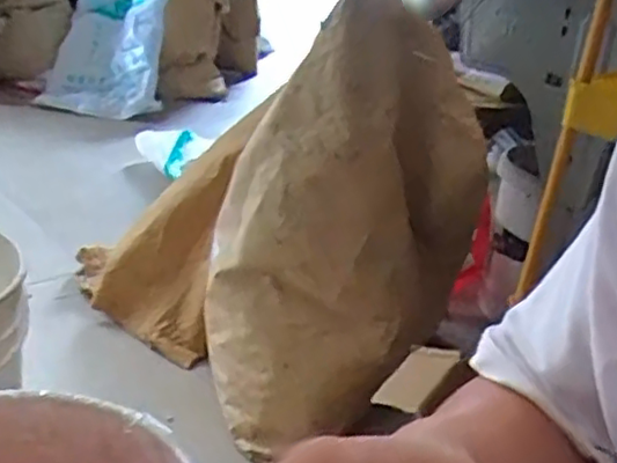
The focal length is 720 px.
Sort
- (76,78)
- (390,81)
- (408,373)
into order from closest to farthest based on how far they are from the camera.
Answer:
(408,373)
(390,81)
(76,78)

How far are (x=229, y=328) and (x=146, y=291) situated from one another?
0.926 ft

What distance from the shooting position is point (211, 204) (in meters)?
1.355

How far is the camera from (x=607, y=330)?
0.289 m

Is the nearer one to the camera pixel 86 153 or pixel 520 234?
pixel 520 234

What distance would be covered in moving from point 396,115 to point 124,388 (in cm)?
59.7

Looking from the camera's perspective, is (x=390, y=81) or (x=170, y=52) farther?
(x=170, y=52)

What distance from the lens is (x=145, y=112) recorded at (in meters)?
2.673

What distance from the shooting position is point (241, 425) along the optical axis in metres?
1.059

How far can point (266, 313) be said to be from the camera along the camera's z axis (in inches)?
42.40

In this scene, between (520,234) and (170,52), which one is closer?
(520,234)

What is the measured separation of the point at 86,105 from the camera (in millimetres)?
2469

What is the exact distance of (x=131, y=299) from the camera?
132.4 centimetres

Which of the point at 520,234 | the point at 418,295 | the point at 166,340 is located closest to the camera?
the point at 418,295

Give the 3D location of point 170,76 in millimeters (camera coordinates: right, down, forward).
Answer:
(-533, -598, 2764)

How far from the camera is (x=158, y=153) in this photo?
2222mm

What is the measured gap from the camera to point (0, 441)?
2.010ft

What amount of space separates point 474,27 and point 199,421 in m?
0.759

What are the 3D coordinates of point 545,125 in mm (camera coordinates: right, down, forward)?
(352, -157, 1071)

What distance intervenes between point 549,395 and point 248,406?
787 millimetres

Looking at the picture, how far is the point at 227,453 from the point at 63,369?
0.285 m

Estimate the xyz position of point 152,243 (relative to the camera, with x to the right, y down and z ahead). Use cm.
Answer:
(-29.0, 2.3, 133.6)

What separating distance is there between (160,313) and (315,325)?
13.77 inches
